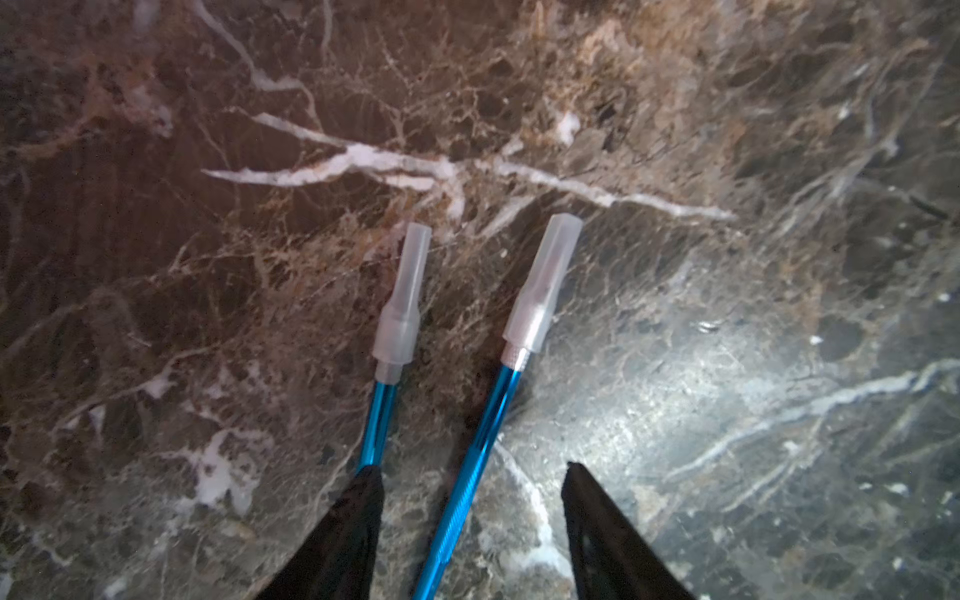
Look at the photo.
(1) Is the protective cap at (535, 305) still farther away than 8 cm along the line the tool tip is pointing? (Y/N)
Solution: N
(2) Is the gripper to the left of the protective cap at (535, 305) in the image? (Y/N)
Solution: Y
